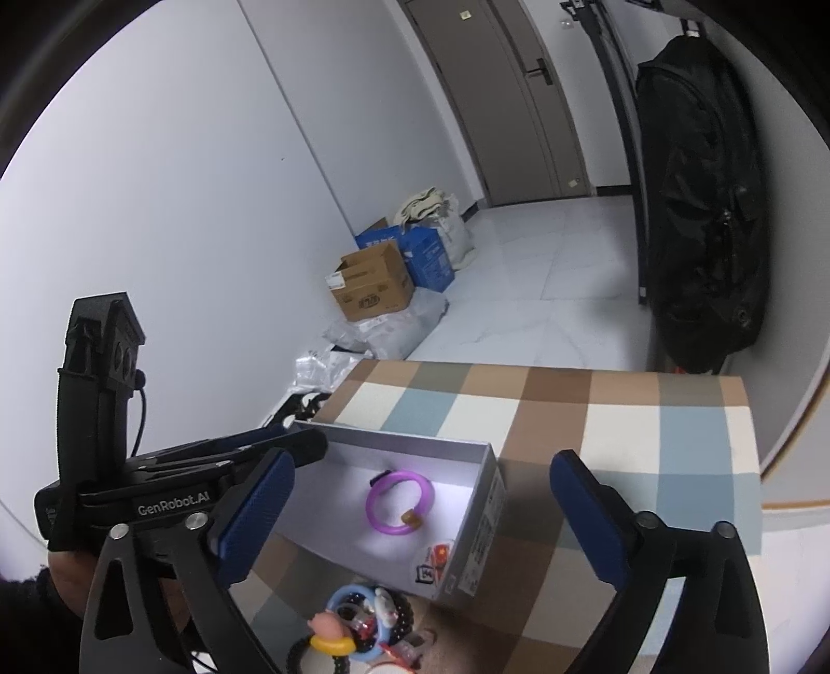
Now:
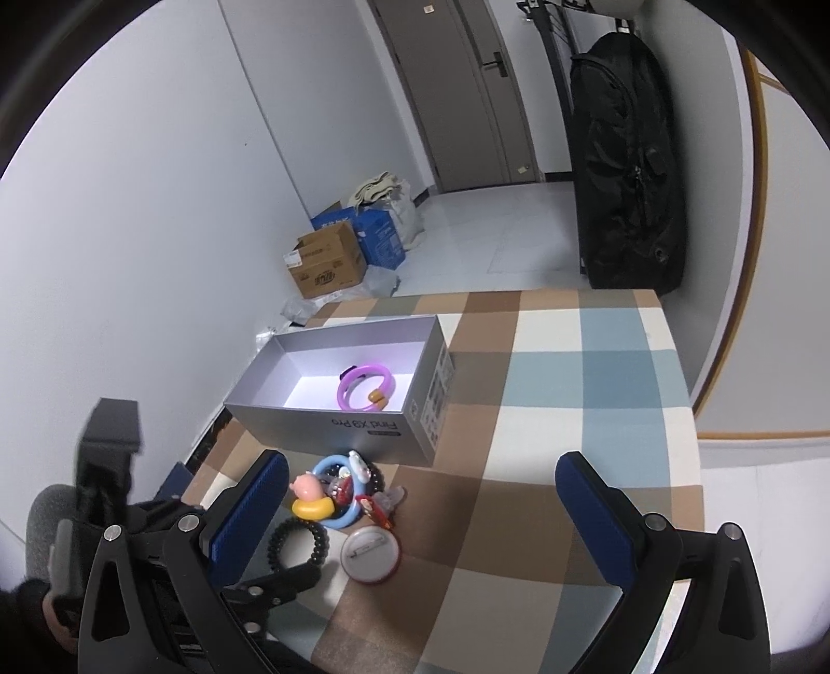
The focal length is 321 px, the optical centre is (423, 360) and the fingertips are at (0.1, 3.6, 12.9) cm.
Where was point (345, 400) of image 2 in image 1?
[375, 513]
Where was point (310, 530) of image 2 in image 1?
[331, 655]
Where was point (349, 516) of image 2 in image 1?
[372, 654]
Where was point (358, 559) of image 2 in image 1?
out of view
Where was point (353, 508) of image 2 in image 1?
[375, 649]
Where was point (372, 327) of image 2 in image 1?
[413, 441]
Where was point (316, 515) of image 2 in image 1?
[336, 650]
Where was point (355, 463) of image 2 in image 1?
[381, 606]
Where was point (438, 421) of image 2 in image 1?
[479, 566]
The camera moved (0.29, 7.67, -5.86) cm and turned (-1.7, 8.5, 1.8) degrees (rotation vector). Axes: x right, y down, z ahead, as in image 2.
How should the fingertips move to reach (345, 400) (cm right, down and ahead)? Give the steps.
Same point in image 1: (375, 513)
Lens distortion: too large to triangulate
Depth by eye ~ 28.0 cm
Right of the camera ~ -7.1 cm
Down from the camera ~ 3.6 cm
Offset = (right, down, depth) - fingertips = (-7.1, 3.6, 28.0) - (0.1, 3.6, 12.9) = (-7.2, 0.0, 15.1) cm
Is that point where the fingertips would close? no
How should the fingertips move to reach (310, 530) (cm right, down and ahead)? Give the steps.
Same point in image 1: (331, 655)
Lens distortion: too large to triangulate
Depth by eye ~ 19.4 cm
Right of the camera ~ -8.0 cm
Down from the camera ~ 12.1 cm
Offset = (right, down, depth) - fingertips = (-8.0, 12.1, 19.4) - (0.1, 3.6, 12.9) = (-8.1, 8.5, 6.5) cm
Is that point where the fingertips would close? no
